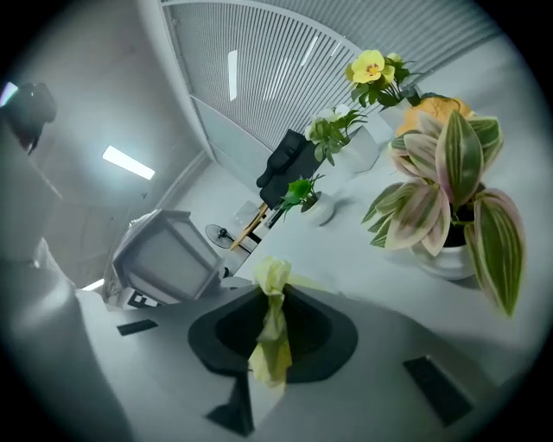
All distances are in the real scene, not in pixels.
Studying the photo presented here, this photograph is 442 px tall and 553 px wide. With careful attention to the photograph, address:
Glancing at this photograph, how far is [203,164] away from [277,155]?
3.17 m

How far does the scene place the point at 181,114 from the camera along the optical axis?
1.67 meters

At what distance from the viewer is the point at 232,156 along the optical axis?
214.2cm

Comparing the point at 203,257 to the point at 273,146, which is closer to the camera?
the point at 203,257

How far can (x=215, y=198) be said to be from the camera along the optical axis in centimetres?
324.2

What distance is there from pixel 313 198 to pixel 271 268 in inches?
6.42

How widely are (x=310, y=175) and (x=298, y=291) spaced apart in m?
0.82

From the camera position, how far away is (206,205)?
320.1 cm

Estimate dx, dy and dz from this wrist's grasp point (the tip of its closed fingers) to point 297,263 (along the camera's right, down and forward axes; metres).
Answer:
(0.046, 0.022, 0.112)

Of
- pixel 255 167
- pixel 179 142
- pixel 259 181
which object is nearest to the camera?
pixel 259 181

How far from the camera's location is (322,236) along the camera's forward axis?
0.21 metres

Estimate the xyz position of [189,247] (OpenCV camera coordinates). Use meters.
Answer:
(-0.056, 0.018, 0.077)

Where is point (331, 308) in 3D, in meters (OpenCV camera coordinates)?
(0.032, 0.050, 0.062)

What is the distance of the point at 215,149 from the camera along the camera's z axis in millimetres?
2366

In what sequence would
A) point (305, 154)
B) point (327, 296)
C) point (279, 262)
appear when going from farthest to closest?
point (305, 154) > point (279, 262) > point (327, 296)

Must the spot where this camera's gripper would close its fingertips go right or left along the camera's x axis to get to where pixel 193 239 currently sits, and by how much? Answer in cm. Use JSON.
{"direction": "left", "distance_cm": 5.5}

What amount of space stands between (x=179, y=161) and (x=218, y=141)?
1.49 m

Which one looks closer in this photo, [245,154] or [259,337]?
[259,337]

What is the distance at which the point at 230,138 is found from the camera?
1582 millimetres

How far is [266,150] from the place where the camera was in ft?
4.33

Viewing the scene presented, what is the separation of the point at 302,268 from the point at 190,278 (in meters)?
0.16

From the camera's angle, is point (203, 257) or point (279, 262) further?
point (279, 262)

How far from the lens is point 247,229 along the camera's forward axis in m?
1.70

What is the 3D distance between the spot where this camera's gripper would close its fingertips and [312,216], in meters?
0.15

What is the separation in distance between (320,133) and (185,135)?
3297 mm

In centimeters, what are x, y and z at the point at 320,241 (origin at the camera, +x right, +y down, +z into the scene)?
(7.5, 3.4, 20.9)

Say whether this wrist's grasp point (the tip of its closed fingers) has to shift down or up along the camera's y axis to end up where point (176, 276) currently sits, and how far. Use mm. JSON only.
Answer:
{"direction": "up", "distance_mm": 18}
